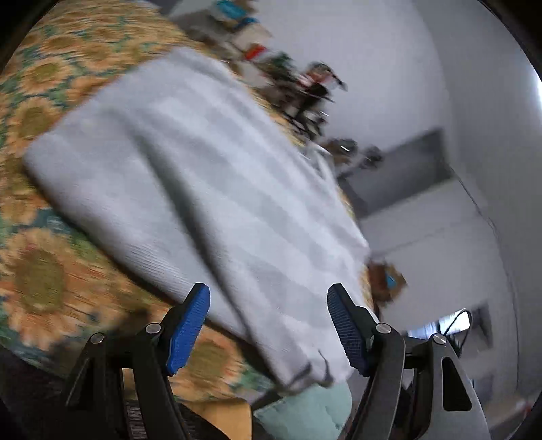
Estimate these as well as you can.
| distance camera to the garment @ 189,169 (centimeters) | 18.1 |
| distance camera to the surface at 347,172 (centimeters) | 319.3 |
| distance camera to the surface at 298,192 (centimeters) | 38.1 |
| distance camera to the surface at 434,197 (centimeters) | 290.7 |
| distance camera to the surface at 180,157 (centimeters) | 17.5 |
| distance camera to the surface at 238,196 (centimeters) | 22.7 |
